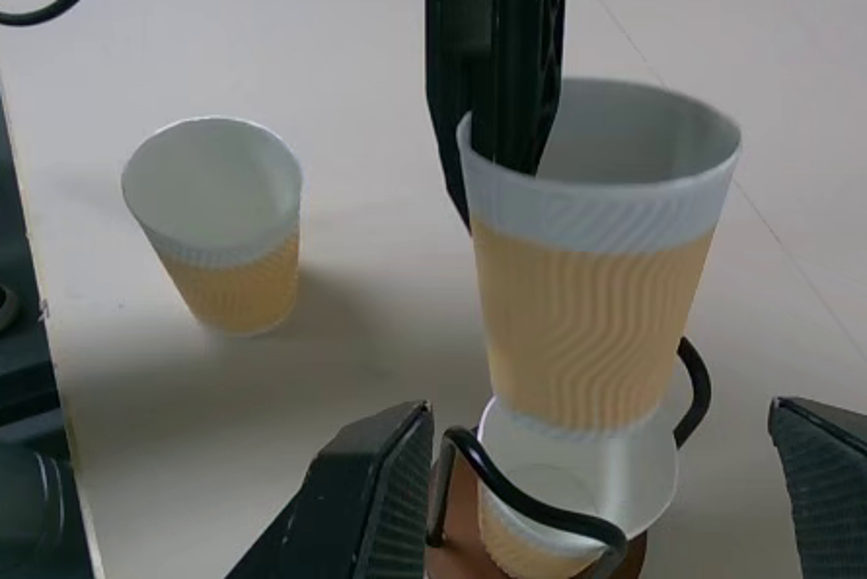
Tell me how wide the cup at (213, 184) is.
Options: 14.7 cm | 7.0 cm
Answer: 7.0 cm
